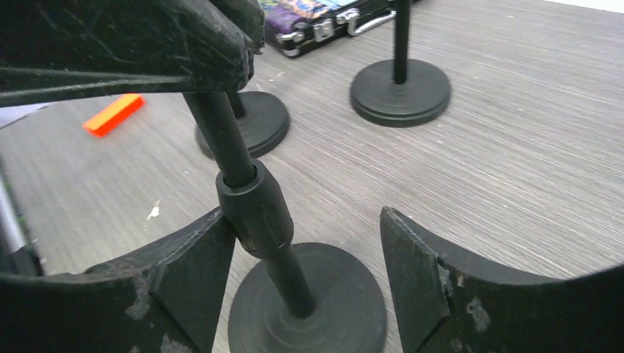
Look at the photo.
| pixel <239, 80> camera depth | 76 millimetres |
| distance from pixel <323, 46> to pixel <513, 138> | 289 millimetres |
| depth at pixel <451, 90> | 367 millimetres |
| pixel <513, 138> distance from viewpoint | 308 millimetres |
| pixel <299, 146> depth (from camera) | 341 millimetres |
